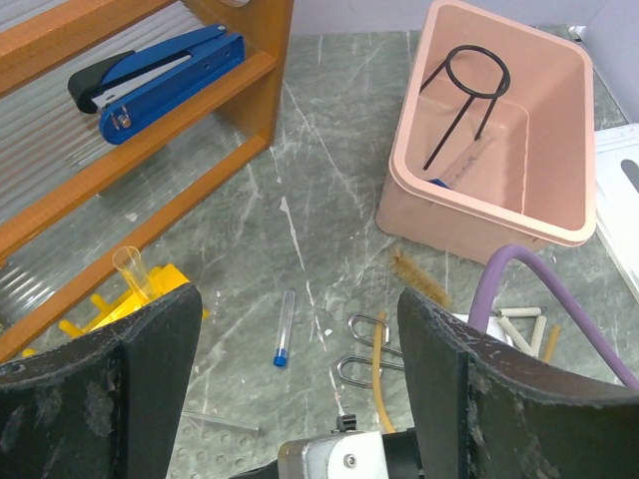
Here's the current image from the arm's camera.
Taking depth into account, the spot at pixel (446, 330) and the spot at pixel (462, 378) are 1.8 centimeters apart.
The distance between the lens and the spot at pixel (55, 407) is 6.5 centimeters.
Of the spot at pixel (246, 271) and the spot at pixel (462, 378), the one with the larger depth is the spot at pixel (246, 271).
